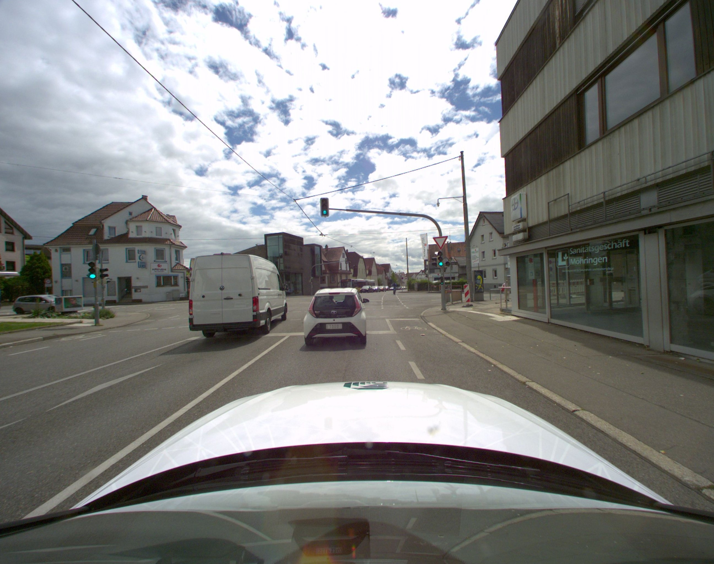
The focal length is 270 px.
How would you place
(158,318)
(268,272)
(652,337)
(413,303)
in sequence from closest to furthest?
(652,337) < (268,272) < (158,318) < (413,303)

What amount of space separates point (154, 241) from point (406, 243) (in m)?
42.3

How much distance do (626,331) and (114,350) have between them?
12.7 metres

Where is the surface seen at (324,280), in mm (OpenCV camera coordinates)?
(-8570, -25, 61796)

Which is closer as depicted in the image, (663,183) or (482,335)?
(663,183)

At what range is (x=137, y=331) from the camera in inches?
438

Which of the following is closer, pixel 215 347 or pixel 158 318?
pixel 215 347

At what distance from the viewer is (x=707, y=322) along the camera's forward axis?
6527mm

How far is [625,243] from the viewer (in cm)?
567

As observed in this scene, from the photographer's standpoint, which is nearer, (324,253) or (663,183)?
(663,183)

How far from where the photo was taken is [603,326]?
6436 mm

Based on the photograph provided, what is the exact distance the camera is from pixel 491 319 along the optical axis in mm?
9687

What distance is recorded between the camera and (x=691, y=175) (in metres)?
4.45

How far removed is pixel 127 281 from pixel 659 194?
47.2m

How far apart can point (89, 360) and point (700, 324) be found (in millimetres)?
14641

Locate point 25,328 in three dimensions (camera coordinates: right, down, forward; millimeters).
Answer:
(-14125, 1988, 11210)

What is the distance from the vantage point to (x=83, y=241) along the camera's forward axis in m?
32.5

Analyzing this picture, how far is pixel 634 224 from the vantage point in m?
5.10

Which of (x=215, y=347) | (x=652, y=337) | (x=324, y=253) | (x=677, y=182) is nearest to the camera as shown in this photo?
(x=677, y=182)

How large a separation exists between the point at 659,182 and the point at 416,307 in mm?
13414

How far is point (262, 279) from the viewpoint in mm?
8639

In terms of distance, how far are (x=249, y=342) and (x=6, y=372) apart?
15.9 ft

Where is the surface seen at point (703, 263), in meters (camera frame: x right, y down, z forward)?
(9.99, -0.48, 7.81)
